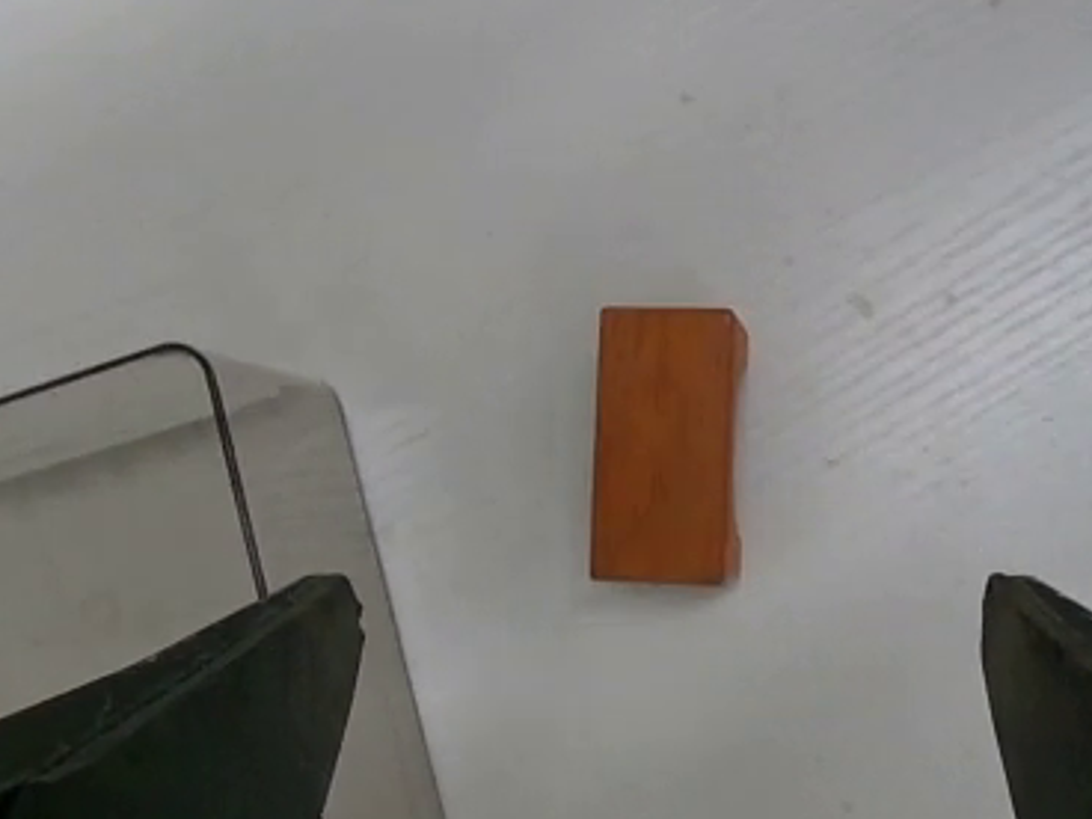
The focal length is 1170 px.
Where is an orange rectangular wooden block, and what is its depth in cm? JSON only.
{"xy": [669, 446], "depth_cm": 24.4}
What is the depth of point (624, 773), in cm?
27.1
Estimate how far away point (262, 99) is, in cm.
29.1
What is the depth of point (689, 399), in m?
0.244
